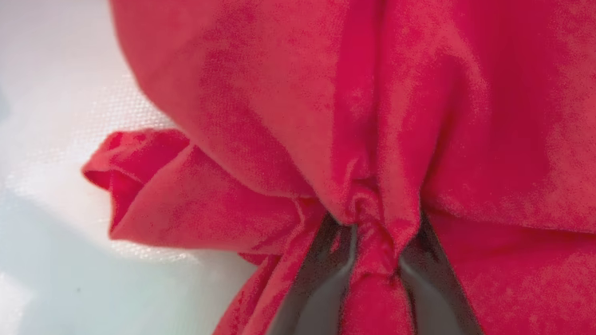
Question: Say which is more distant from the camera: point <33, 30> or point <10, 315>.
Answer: Point <10, 315> is further.

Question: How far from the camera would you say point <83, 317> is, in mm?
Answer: 137 millimeters, roughly.

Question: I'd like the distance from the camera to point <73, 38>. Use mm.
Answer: About 108 millimeters.

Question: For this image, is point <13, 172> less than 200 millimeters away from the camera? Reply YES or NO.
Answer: YES

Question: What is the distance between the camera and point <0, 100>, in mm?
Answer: It's about 105 millimeters away.

